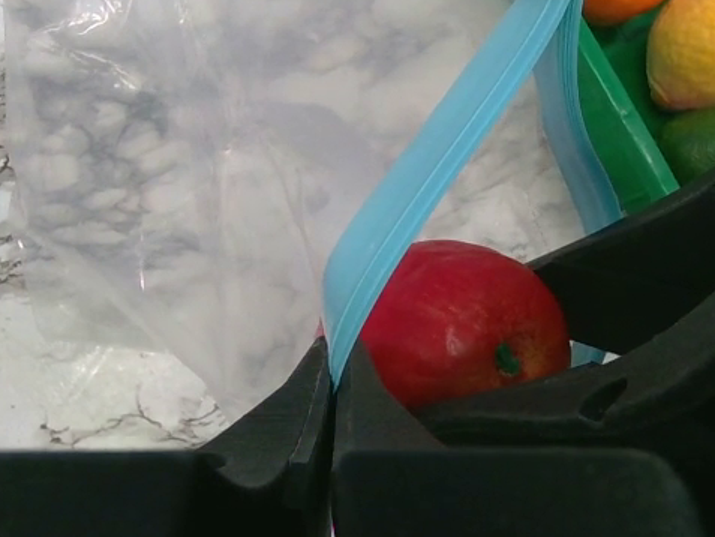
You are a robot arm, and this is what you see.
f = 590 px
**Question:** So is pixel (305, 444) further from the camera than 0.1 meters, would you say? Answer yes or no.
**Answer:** no

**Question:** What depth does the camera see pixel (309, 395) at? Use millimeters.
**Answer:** roughly 102 millimeters

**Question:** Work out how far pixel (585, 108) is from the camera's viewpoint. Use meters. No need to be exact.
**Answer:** roughly 0.35 meters

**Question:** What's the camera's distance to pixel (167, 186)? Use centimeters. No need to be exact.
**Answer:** roughly 35 centimeters

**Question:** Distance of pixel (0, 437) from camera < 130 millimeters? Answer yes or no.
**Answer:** no

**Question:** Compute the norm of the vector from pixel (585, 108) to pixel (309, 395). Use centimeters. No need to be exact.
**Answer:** roughly 31 centimeters

